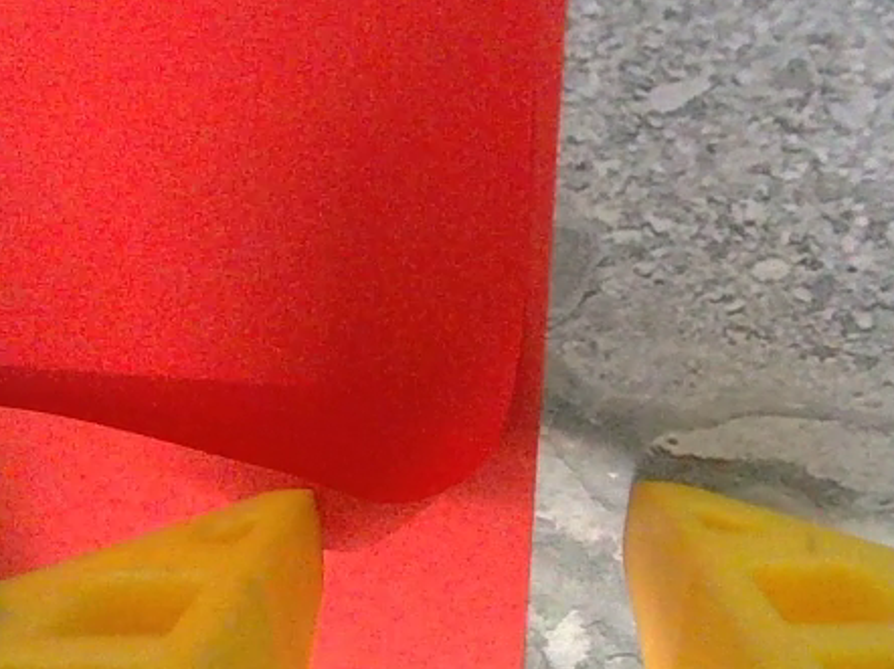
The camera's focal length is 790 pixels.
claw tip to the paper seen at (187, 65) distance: 6.3 cm
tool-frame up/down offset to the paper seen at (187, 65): up 5.0 cm
